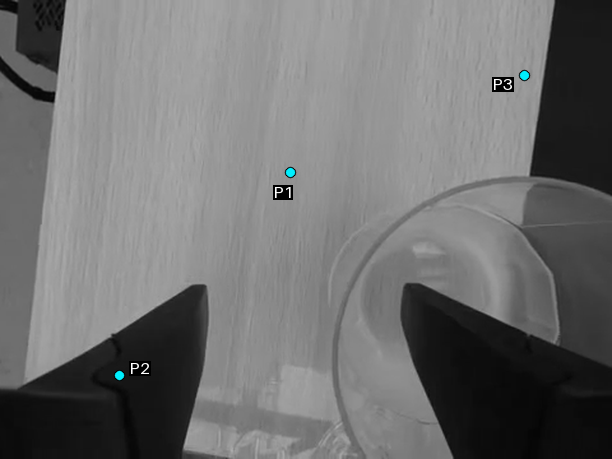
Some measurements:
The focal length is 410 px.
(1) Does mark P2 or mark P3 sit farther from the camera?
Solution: mark P3
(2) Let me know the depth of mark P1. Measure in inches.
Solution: about 6.5 in
